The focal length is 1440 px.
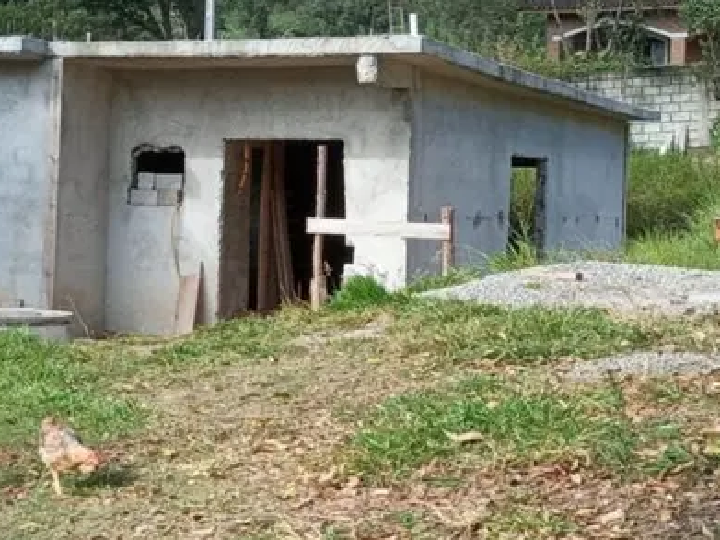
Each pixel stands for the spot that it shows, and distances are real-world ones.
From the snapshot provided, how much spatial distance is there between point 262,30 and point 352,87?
63.7ft

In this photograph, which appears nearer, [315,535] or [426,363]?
[315,535]

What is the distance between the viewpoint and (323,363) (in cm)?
752

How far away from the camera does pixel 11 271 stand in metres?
13.0

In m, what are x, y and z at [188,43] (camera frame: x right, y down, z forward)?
(-1.44, -1.90, 11.98)

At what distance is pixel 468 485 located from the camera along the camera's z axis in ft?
16.3

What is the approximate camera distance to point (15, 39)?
12.4 m

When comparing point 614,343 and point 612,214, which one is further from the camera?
point 612,214

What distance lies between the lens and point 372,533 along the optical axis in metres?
4.54

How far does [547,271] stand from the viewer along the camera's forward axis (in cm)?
1006

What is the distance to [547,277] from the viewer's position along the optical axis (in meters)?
9.71

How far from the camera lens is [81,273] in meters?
13.2

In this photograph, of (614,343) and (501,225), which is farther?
(501,225)

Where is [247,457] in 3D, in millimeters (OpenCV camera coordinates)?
(-436, 726, 5605)

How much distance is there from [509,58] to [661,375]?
17864 millimetres

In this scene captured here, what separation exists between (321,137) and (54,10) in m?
16.8

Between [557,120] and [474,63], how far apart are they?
389 cm

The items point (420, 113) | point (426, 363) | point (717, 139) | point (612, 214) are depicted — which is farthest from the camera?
point (717, 139)

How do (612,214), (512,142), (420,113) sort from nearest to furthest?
(420,113) → (512,142) → (612,214)

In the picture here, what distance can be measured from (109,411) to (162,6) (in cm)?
2313

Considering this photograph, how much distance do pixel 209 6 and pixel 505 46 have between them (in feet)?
19.1

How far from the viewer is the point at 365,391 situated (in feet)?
21.8

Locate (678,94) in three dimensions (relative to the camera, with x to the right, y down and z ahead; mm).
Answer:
(4926, -2712, 22349)
